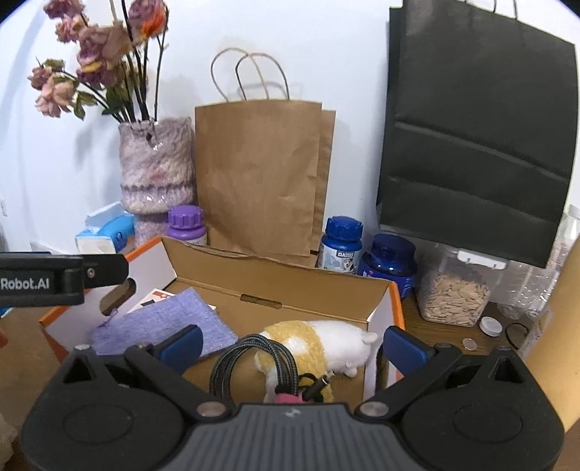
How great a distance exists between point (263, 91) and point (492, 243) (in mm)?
394

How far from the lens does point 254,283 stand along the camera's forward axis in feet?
1.186

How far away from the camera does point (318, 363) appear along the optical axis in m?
0.218

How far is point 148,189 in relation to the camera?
1.246ft

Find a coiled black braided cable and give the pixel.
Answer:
(252, 362)

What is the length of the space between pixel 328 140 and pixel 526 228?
294 millimetres

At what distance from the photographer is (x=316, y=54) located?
1.183 feet

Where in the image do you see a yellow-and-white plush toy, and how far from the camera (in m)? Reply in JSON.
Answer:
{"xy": [323, 347], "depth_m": 0.236}

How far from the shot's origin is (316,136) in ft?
1.153

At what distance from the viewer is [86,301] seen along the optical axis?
239 mm

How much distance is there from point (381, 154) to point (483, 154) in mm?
164

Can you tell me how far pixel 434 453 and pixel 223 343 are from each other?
253mm

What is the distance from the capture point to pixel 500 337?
1.023 ft

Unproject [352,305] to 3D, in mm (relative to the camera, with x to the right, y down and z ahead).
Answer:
(79, 87, 334)

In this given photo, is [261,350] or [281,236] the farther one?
[281,236]

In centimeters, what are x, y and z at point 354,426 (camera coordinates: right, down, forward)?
(1.3, 3.9, 4.6)

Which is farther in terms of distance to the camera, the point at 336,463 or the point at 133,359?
the point at 133,359

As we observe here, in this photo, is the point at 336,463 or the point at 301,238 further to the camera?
the point at 301,238

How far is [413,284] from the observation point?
1.347ft
